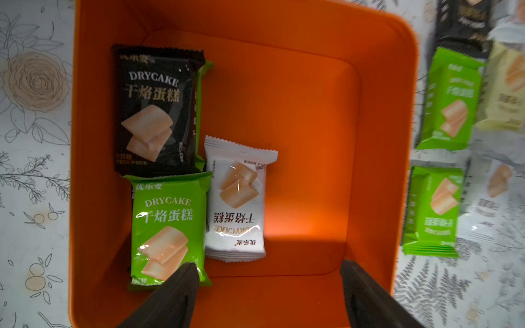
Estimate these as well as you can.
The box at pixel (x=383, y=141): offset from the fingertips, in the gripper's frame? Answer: Right: 9.1 cm, up: 3.8 cm, forward: 7.2 cm.
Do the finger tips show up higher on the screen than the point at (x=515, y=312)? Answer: Yes.
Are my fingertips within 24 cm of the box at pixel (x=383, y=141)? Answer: Yes.
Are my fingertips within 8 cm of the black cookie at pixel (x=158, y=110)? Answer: No.
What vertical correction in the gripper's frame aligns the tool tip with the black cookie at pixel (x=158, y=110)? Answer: Up: 6.5 cm.
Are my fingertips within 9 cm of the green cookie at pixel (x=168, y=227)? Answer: Yes.
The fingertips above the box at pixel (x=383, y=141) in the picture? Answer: No.
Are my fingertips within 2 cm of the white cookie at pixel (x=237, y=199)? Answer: No.
